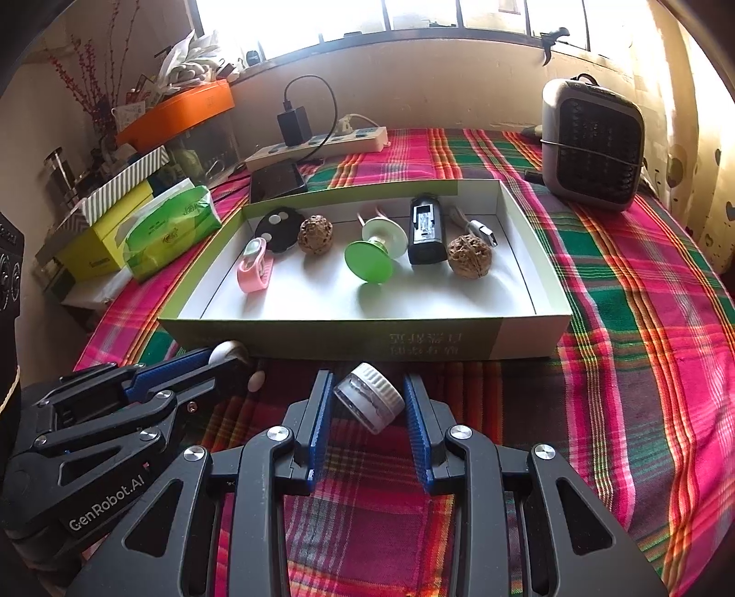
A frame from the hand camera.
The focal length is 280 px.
Q1. What's the camera's distance to pixel (x=291, y=130)?
(1) 24.4 centimetres
(2) 40.1 centimetres
A1. (2) 40.1 centimetres

Q2. Relative to the camera, is pixel (x=515, y=349) nearer than the white ribbed cap at (x=370, y=402)?
(1) No
(2) Yes
A2. (1) No

Q3. How far is it from the box at (x=349, y=342) over to pixel (x=416, y=176)?
(1) 44.1 centimetres
(2) 24.2 centimetres
A3. (2) 24.2 centimetres

Q4. Need the farther of pixel (x=480, y=326) and pixel (x=217, y=179) from the camera.
(1) pixel (x=480, y=326)
(2) pixel (x=217, y=179)
A4. (2) pixel (x=217, y=179)

Q5. Estimate depth: the box at (x=349, y=342).
(1) 1.8 centimetres
(2) 6.9 centimetres
(3) 13.5 centimetres
(4) 3.5 centimetres
A5. (3) 13.5 centimetres

